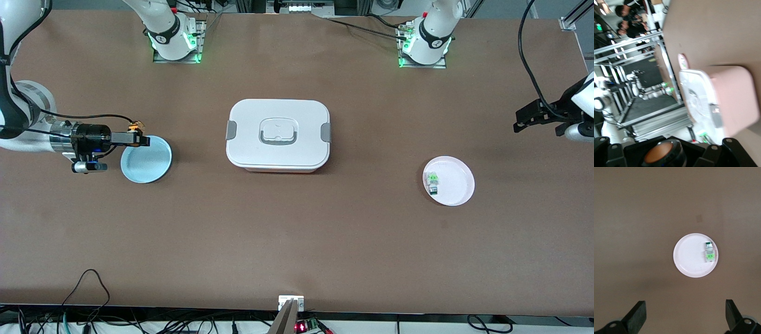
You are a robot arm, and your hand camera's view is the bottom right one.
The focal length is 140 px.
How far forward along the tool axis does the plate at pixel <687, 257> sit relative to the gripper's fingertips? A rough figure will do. Around 41 centimeters
